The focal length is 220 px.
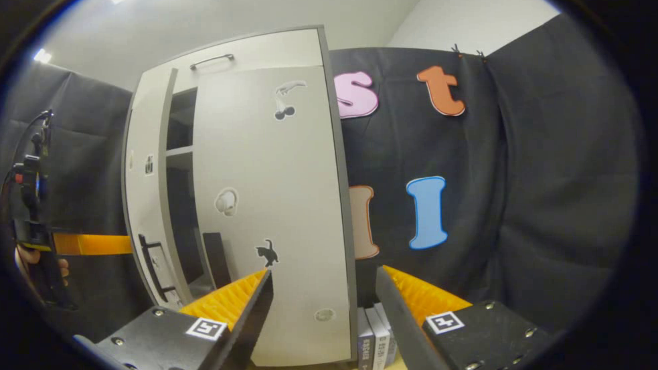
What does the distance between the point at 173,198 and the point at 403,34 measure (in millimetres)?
2173

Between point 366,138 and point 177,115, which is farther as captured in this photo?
point 366,138

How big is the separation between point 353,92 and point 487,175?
24.23 inches

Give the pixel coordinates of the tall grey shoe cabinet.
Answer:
[265, 54]

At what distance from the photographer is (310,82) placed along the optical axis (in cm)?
35.9

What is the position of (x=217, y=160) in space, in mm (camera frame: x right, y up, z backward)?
(-197, 48, -343)

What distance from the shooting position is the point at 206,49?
1.179ft

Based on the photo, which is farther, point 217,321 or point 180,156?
point 180,156

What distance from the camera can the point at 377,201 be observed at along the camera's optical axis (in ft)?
2.26

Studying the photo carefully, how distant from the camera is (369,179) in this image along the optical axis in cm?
69.5

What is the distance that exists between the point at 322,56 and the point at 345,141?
37.0 cm

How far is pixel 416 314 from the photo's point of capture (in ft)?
0.27

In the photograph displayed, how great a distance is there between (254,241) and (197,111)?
30.8cm

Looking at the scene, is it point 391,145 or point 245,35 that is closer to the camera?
point 245,35

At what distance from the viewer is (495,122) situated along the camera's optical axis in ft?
2.13

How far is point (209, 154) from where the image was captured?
343mm

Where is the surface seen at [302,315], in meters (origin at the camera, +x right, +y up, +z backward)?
(-0.047, -0.286, -0.342)

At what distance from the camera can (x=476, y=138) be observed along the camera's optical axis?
0.66 meters
